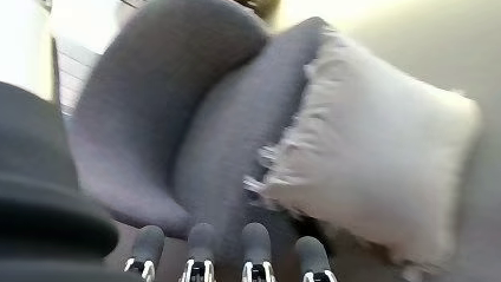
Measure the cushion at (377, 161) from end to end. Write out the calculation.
Actual span ≈ 33.2 cm
Endpoints: (346, 228), (416, 79)
Apparent span = √((416 − 346)² + (228 − 79)²) = 165 px
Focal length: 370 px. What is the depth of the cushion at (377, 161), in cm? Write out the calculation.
Depth = focal length × actual span ÷ apparent span = 370 × 33.2 ÷ 165 = 74.4 cm
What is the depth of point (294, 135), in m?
0.753
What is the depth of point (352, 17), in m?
1.388
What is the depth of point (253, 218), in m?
0.781
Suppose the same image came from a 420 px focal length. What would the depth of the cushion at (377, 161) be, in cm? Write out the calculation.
Depth = focal length × actual span ÷ apparent span = 420 × 33.2 ÷ 165 = 84.5 cm
